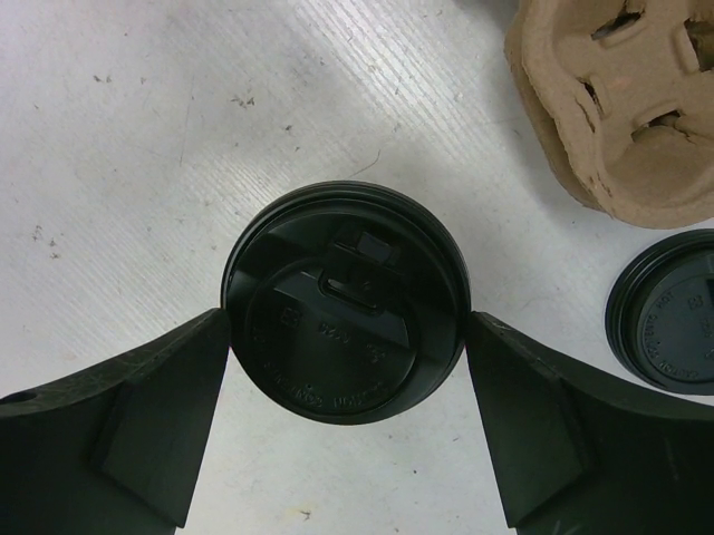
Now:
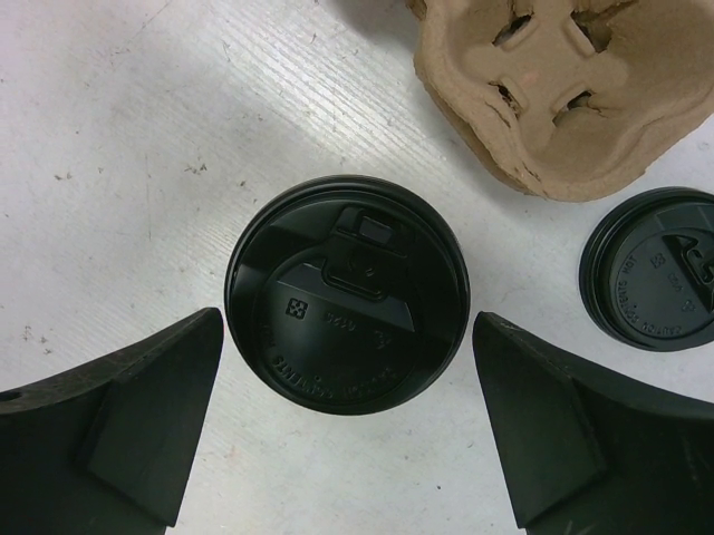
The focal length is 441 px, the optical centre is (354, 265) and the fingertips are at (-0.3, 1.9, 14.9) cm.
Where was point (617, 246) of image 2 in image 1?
[658, 279]
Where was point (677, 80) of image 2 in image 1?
out of view
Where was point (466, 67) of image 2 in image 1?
[559, 56]
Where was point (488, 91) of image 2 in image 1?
[579, 88]
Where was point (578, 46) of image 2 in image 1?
[682, 59]
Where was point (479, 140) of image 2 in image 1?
[559, 140]
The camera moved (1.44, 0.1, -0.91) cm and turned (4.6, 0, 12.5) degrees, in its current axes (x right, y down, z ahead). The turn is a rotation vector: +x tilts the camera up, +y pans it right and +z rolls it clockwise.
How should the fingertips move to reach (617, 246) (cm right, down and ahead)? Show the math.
In image 1: (658, 279)
Lens distortion: small
Without the rotation = (658, 279) rotated by (-4.6, 0, -12.5) degrees = (658, 248)
Disparity in x = 658 − 617 = 41 px
Pixels from centre = 658 − 354 = 304 px
Depth = (focal length × move right − pixels from centre × move ahead) ÷ disparity = (441 × 1.44 − 304 × (-0.91)) ÷ 41 = (635.04 − (-276.64)) ÷ 41 = 911.68 ÷ 41 = 22.2 cm
Right of the camera ≈ 13.4 cm
Down from the camera ≈ -1.0 cm
From the fingertips = (right, down, depth) − fingertips = (13.4, -1.0, 22.2) − (-0.3, 1.9, 14.9) = (13.7, -2.9, 7.3) cm
Between the fingers? no
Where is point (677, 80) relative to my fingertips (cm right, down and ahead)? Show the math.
In image 1: out of view, so can't triangulate
Depth by eye ≈ 17.3 cm
Right of the camera ≈ 12.9 cm
Down from the camera ≈ -7.4 cm
From the fingertips = (right, down, depth) − fingertips = (12.9, -7.4, 17.3) − (-0.3, 1.9, 14.9) = (13.2, -9.3, 2.4) cm
Between the fingers? no
